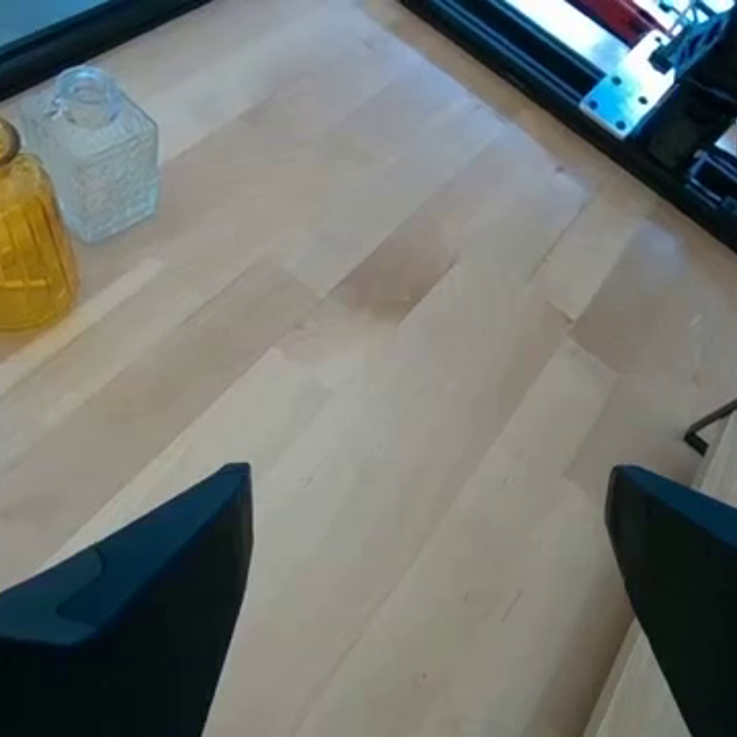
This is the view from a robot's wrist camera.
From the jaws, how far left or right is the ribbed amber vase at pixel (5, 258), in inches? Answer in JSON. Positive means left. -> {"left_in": 7.2}
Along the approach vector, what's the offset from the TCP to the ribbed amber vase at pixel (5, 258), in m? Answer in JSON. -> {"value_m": 0.216}
